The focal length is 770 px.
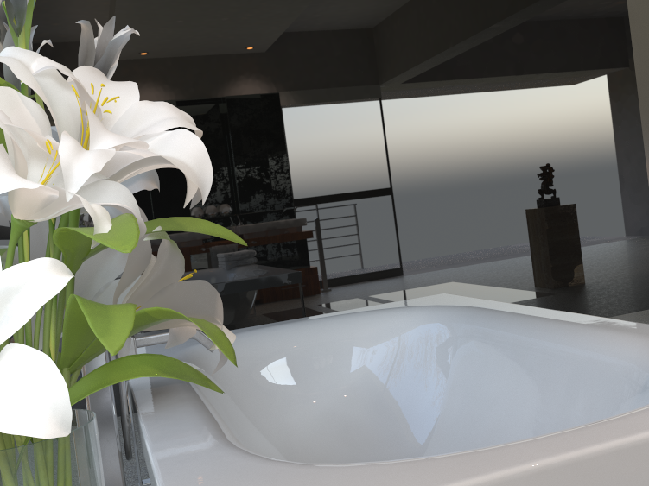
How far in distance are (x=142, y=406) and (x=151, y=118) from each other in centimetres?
127

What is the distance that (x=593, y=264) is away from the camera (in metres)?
4.82

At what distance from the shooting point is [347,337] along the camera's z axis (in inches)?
114

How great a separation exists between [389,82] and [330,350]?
206 centimetres

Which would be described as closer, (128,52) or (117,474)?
(117,474)

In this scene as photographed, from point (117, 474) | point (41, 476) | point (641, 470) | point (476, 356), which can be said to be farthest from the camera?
point (476, 356)

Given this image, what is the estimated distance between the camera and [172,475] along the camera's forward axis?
1.32 meters

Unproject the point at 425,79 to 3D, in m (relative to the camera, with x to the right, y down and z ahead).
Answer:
(0.60, -0.96, 4.48)

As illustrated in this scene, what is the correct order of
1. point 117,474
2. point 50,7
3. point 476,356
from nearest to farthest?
point 117,474 < point 476,356 < point 50,7

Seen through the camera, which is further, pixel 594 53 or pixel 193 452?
pixel 594 53

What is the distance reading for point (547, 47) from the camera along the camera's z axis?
4716 mm

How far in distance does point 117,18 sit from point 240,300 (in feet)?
5.27

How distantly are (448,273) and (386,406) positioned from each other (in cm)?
185

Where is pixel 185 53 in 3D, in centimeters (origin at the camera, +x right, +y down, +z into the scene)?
(-74, -101, 408)

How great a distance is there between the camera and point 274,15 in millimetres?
4211

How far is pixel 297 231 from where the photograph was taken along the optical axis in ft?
14.0

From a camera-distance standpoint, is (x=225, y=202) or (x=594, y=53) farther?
(x=594, y=53)

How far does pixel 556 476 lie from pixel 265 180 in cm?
321

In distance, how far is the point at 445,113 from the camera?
452 cm

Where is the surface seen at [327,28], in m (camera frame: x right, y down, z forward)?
(0.02, -1.22, 4.30)

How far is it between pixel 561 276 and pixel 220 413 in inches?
114

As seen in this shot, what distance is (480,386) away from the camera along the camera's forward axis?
8.14ft

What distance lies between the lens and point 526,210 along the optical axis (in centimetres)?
468
